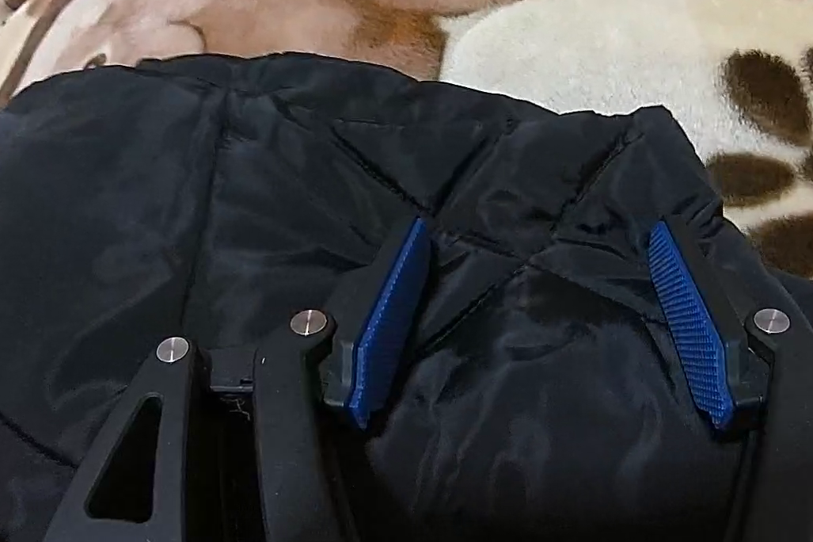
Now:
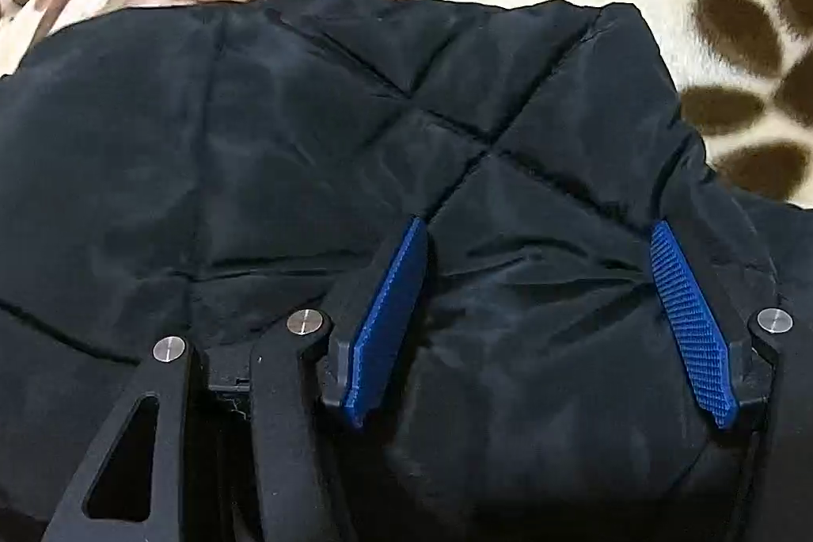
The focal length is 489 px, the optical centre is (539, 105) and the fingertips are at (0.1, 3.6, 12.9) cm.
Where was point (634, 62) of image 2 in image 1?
[664, 155]
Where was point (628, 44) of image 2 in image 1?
[659, 146]
